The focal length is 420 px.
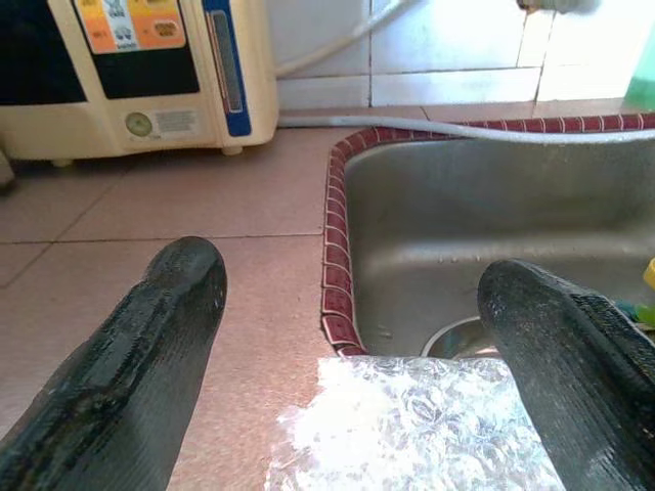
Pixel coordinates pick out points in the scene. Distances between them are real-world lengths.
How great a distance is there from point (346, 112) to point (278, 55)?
0.10 metres

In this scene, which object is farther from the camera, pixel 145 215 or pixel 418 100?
pixel 418 100

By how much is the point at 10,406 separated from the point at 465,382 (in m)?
0.18

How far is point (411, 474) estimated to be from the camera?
0.11 meters

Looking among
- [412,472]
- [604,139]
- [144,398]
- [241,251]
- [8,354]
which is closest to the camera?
[144,398]

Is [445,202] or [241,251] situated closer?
[241,251]

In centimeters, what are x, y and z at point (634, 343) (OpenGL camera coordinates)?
(4.7, -1.5, -6.3)

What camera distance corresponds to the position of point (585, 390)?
65 mm

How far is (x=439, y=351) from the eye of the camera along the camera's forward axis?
13.95 inches

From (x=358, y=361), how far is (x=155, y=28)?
0.27 metres

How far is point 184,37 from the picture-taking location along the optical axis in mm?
286

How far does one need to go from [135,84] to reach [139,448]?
1.002ft

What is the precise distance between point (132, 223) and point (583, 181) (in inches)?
17.00

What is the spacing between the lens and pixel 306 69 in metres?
0.45

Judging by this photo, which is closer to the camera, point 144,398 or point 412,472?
point 144,398

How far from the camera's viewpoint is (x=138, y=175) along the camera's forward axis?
0.35 metres

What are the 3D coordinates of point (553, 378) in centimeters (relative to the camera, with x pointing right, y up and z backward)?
(4.0, -2.4, -7.4)

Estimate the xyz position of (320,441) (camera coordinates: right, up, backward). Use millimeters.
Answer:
(-3, -58, -122)

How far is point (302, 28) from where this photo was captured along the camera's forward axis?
432 mm

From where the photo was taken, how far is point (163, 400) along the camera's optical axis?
6.7cm

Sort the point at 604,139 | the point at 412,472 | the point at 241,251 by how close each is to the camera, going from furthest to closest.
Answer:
the point at 604,139 > the point at 241,251 > the point at 412,472

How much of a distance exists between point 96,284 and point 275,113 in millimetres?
221

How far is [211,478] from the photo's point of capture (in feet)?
0.46
